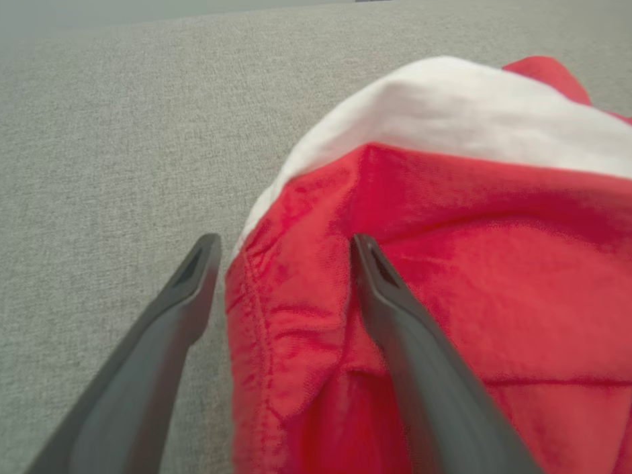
> How far would I have to move to get from the surface at (174, 374) to the surface at (160, 131) in a straight line? In inches, please. Tell me briefly.
From the surface at (174, 374) to the surface at (160, 131) it is 5.7 inches.
> How far would I have to move to get from the surface at (73, 194) to the surface at (209, 59) in a straight line? In inches, please. Tell me briefly.
From the surface at (73, 194) to the surface at (209, 59) it is 5.3 inches.
> How far would I have to move to get from the surface at (31, 356) to the surface at (534, 16) in a straight line? In inches, please. Tell me briefly.
From the surface at (31, 356) to the surface at (534, 16) it is 16.9 inches.
